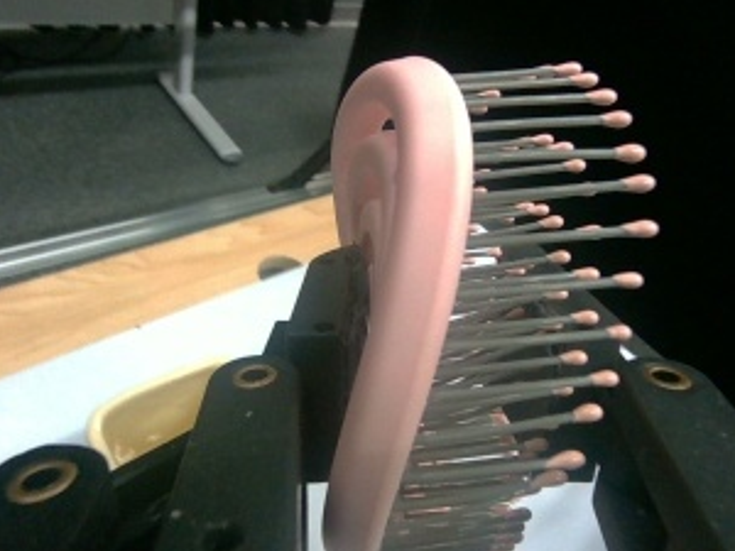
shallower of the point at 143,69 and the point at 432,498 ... the point at 432,498
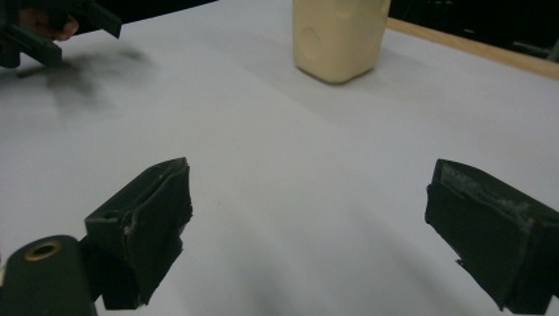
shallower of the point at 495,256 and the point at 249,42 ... the point at 495,256
